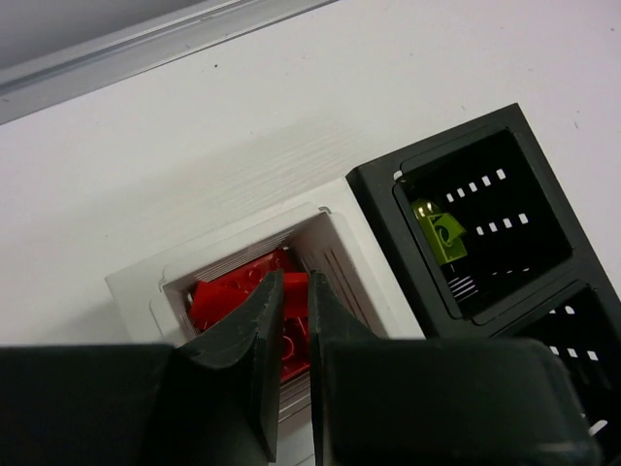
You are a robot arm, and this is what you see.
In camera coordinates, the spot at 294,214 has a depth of sixteen centimetres.
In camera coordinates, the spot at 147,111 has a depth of twenty-nine centimetres.
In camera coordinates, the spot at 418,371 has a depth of three centimetres.
